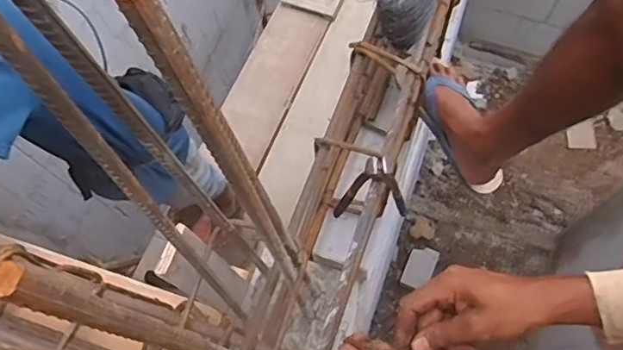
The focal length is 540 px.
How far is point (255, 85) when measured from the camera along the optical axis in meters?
2.773

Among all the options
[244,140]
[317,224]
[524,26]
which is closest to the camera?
[317,224]

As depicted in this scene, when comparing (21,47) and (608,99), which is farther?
(608,99)

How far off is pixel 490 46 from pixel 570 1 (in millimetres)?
394

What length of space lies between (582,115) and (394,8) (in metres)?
0.263

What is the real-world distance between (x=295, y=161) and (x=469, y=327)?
232.4 cm

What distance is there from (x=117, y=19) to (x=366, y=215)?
1.853m

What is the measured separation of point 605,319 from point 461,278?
122mm

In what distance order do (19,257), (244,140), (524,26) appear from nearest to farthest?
(19,257) → (524,26) → (244,140)

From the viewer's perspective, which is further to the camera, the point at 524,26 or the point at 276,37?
the point at 276,37

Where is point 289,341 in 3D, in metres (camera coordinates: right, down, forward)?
(-0.036, 0.274, 0.883)

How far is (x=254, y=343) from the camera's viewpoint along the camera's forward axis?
24.40 inches

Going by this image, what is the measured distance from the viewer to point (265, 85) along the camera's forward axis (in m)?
2.805

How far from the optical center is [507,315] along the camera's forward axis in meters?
0.447

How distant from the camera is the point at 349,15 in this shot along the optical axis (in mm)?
2799

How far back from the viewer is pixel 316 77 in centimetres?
282.7

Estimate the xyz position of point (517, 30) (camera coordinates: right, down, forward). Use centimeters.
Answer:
(80.5, -56.4, 209.3)

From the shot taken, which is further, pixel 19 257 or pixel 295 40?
pixel 295 40

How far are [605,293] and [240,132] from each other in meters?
2.357

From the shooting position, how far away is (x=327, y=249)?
2.942ft

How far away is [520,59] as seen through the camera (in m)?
2.213

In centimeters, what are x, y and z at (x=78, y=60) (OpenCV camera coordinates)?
(-12.9, -6.3, 31.3)

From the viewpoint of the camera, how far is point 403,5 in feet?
2.276
